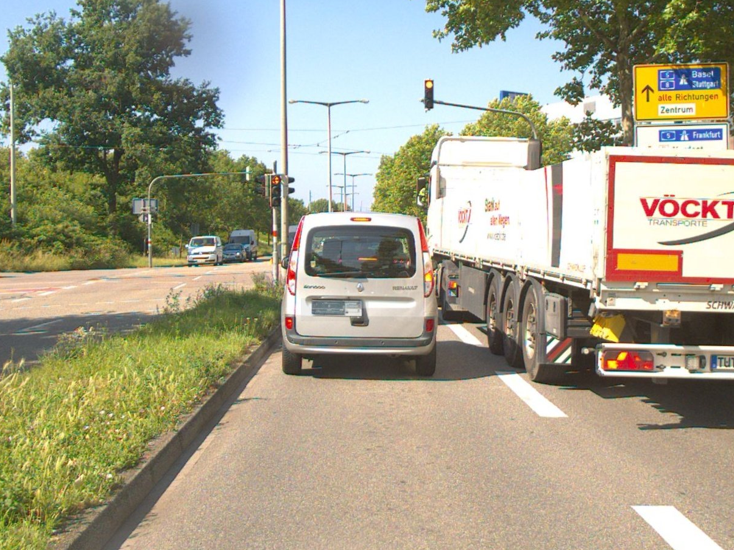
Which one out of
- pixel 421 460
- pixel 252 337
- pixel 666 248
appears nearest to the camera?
pixel 421 460

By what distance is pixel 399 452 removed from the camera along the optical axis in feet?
23.3

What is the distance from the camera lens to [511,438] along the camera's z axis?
7722 mm

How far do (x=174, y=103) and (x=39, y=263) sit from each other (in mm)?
27734

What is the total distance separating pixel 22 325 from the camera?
1932 cm

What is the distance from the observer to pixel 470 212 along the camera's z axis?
1587 cm

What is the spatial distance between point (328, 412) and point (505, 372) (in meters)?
3.40

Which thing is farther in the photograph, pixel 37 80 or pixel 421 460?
pixel 37 80

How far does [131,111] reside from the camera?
246 ft

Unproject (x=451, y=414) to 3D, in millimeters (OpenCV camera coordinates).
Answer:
(752, 1180, 8799)

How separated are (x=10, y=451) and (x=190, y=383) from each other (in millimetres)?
2977

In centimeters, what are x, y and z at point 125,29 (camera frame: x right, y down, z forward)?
(-1869, -1809, 7534)

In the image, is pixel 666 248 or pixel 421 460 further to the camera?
pixel 666 248

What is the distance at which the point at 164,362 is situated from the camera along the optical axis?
9.52 metres

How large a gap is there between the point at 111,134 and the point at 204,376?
6796 centimetres

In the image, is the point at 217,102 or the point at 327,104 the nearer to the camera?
the point at 327,104

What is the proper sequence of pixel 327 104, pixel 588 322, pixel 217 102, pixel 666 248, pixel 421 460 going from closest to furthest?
pixel 421 460 < pixel 666 248 < pixel 588 322 < pixel 327 104 < pixel 217 102

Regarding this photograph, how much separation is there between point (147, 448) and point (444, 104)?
24.2 metres

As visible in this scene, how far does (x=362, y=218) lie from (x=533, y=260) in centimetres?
206

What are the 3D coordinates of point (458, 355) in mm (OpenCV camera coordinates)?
(1229, 1014, 13173)

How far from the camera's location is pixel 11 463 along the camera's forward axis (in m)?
5.55

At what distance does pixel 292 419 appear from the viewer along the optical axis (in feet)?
28.0

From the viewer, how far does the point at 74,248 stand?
55.6 metres
